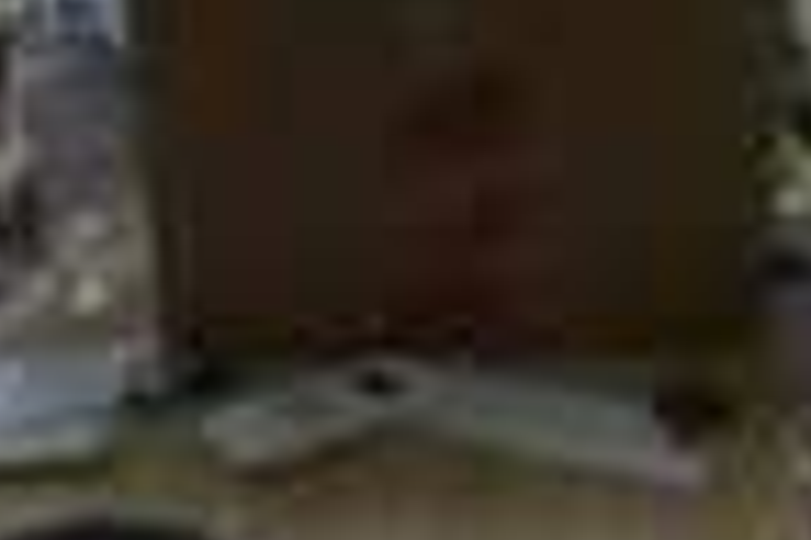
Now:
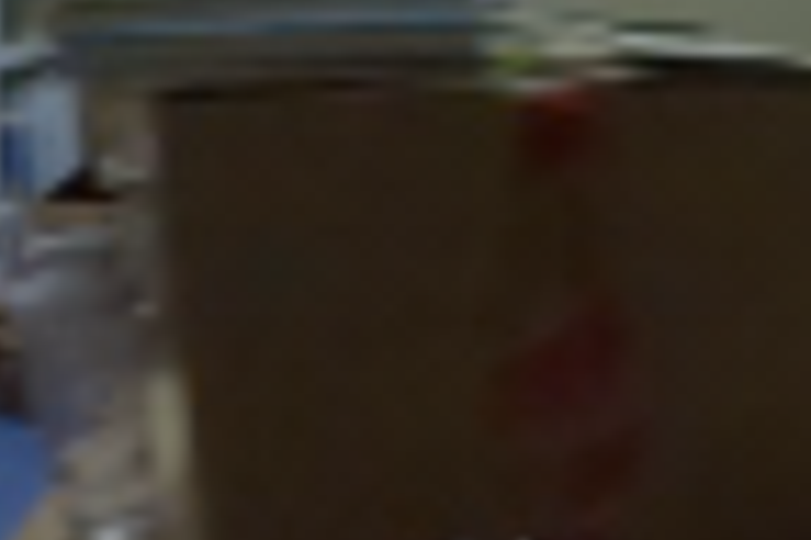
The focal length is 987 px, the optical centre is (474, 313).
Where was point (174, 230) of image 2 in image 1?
[134, 10]
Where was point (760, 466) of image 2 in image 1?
[645, 224]
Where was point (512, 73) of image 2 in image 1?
out of view
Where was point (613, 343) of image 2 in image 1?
[500, 96]
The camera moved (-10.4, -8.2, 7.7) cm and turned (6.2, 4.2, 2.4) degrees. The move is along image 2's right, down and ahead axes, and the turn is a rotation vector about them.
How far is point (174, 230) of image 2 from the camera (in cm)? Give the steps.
Match in image 1: (134, 10)
Lens distortion: too large to triangulate
Estimated depth ≈ 46.9 cm
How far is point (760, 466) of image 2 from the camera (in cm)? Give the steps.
Match in image 1: (645, 224)
Lens distortion: too large to triangulate
Estimated depth ≈ 55.3 cm
